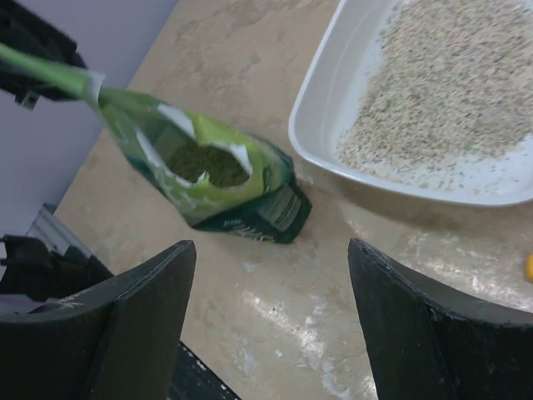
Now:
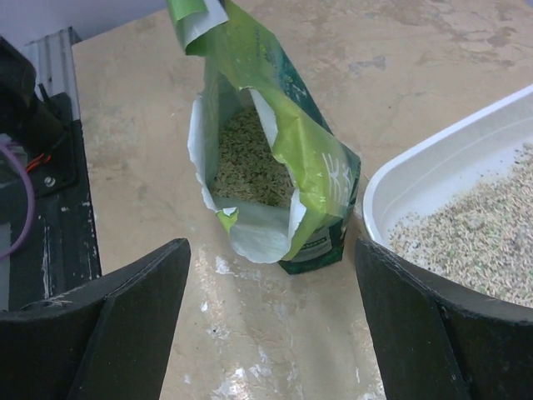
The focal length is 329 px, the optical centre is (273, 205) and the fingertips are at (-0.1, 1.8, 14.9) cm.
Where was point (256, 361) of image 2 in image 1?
[313, 304]
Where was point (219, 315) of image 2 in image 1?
[270, 296]
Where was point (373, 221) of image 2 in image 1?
[317, 157]
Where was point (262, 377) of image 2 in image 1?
[325, 310]
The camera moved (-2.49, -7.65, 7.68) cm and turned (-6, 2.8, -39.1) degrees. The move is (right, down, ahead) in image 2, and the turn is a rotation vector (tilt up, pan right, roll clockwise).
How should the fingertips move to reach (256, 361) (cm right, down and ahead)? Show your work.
Match in image 1: (313, 304)
Lens distortion: small
With the camera's turn undone = (313, 304) rotated by (6, -2.8, 39.1) degrees = (239, 268)
Shift in y = 268 - 361 = -93 px
Pixels from centre = 268 - 205 = 63 px
Depth = (focal length · move down - pixels from centre · move ahead) / shift = (329 · (-7.65) - 63 · 7.68) / (-93) = (-2516.85 - 483.84) / (-93) = -3000.69 / (-93) = 32.3 cm
Right of the camera ≈ -1.7 cm
Down from the camera ≈ 15.5 cm
From the fingertips = (right, down, depth) - fingertips = (-1.7, 15.5, 32.3) - (-0.1, 1.8, 14.9) = (-1.6, 13.7, 17.4) cm
Would closing now pinch that exact spot? no
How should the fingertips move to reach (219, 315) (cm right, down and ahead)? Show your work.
Match in image 1: (270, 296)
Lens distortion: small
With the camera's turn undone = (270, 296) rotated by (6, -2.8, 39.1) degrees = (211, 236)
Shift in y = 236 - 315 = -79 px
Pixels from centre = 236 - 205 = 31 px
Depth = (focal length · move down - pixels from centre · move ahead) / shift = (329 · (-7.65) - 31 · 7.68) / (-79) = (-2516.85 - 238.08) / (-79) = -2754.93 / (-79) = 34.9 cm
Right of the camera = (x - centre x) · depth / focal length = (219 - 273) · 34.9 / 329 = -5.7 cm
Down from the camera = (y - centre y) · depth / focal length = (315 - 205) · 34.9 / 329 = 11.7 cm
From the fingertips = (right, down, depth) - fingertips = (-5.7, 11.7, 34.9) - (-0.1, 1.8, 14.9) = (-5.6, 9.9, 20.0) cm
Would closing now pinch that exact spot? no
